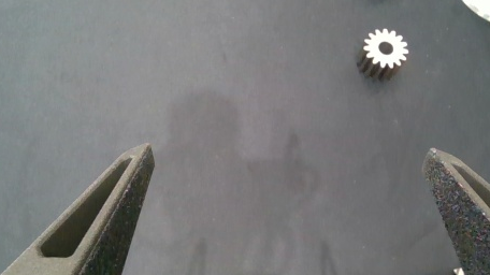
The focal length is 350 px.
How wide should I open the fingers to get around the gear near (385,51)?
Options: 3 centimeters | 2 centimeters | 7 centimeters | 4 centimeters
=> 4 centimeters
